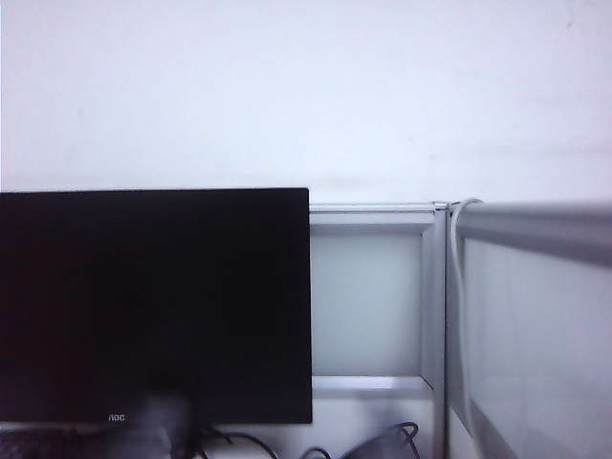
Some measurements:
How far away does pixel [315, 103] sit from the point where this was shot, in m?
Approx. 0.713 m.
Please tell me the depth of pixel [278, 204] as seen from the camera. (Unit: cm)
Approx. 57.9 cm.
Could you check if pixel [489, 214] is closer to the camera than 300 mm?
No.
